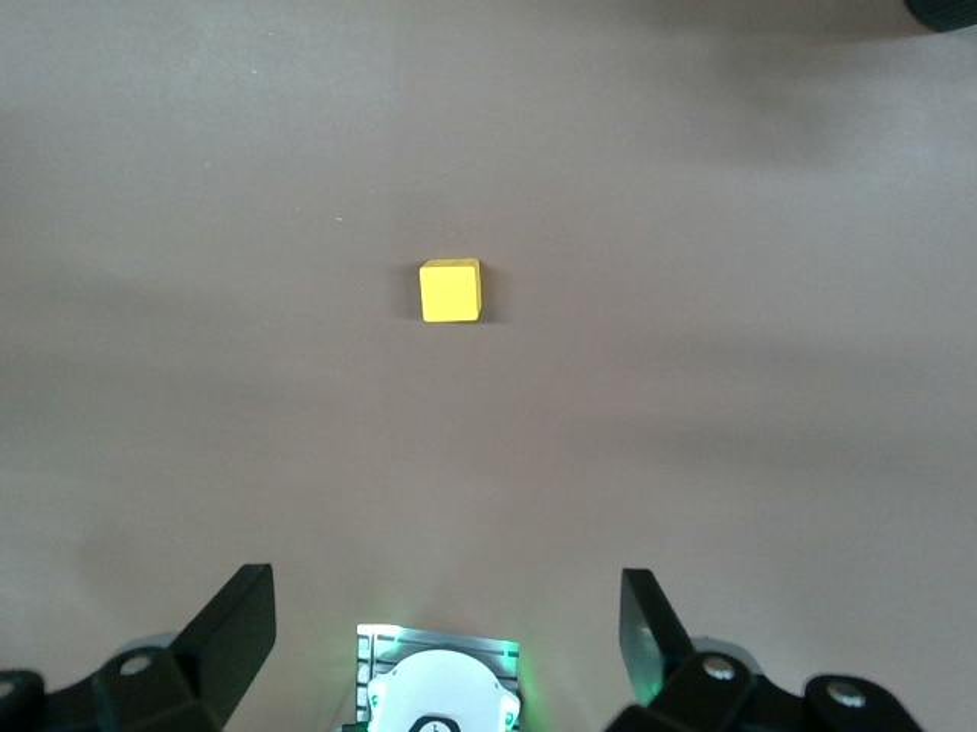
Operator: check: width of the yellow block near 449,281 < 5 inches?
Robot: Yes.
